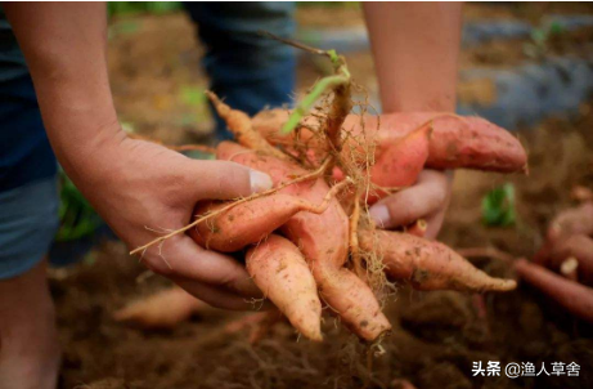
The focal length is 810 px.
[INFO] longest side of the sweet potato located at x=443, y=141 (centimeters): 21.0
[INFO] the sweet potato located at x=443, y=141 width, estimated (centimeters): 4.2
